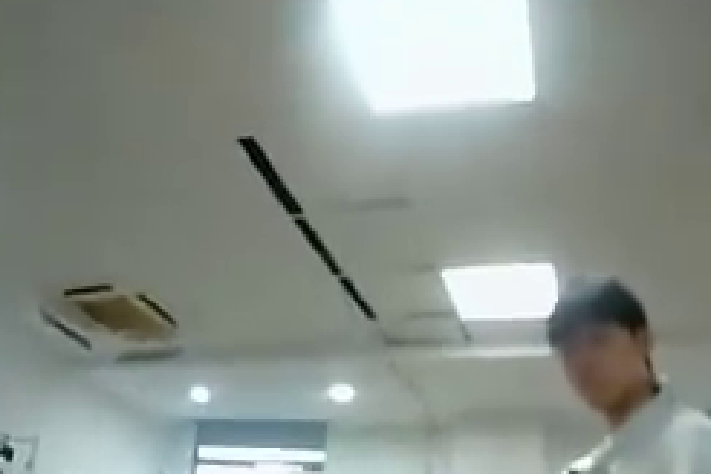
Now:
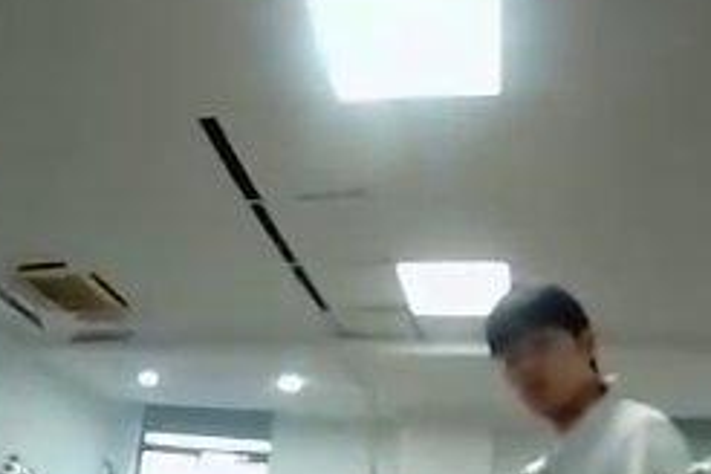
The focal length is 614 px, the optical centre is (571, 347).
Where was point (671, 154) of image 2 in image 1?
[707, 148]
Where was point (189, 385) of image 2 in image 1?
[240, 399]
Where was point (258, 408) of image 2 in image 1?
[310, 419]
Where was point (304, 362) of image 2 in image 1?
[355, 371]
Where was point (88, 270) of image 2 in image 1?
[135, 291]
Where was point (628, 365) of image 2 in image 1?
[678, 364]
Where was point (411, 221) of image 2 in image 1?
[454, 227]
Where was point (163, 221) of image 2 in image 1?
[207, 240]
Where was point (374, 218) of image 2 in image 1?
[417, 226]
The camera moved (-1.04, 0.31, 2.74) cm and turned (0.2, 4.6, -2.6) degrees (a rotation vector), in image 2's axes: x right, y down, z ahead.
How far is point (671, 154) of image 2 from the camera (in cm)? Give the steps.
Same point in image 1: (707, 148)
Lens distortion: too large to triangulate
Estimated depth ≈ 235.8 cm
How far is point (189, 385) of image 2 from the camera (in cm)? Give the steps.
Same point in image 1: (240, 399)
Lens distortion: too large to triangulate
Estimated depth ≈ 442.0 cm
